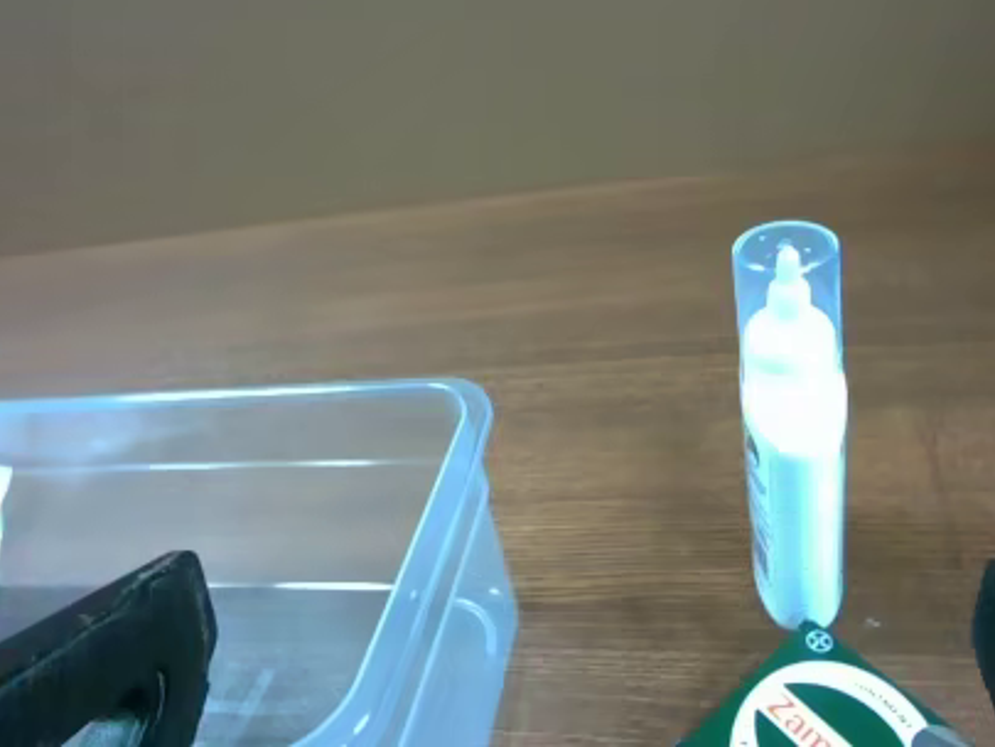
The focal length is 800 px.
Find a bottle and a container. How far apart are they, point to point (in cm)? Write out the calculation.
Bottle: pixel (809, 573), depth ≈ 25.1 cm
Container: pixel (313, 480), depth ≈ 29.7 cm
Difference in the image plane ≈ 17.5 cm
Depth difference = 29.7 - 25.1 = 4.6 cm
Total distance = √(difference in the image plane² + depth difference²) = √(17.5² + 4.6²) = 18.1 cm
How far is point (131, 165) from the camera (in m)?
0.639
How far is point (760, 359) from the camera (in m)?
0.217
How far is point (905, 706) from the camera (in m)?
0.217
